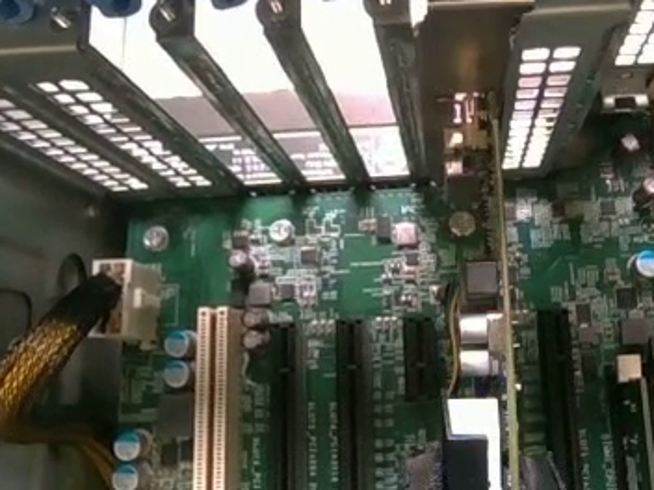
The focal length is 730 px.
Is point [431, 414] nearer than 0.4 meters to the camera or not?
Yes

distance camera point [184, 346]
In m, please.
0.234 meters

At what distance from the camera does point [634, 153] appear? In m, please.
0.221 meters

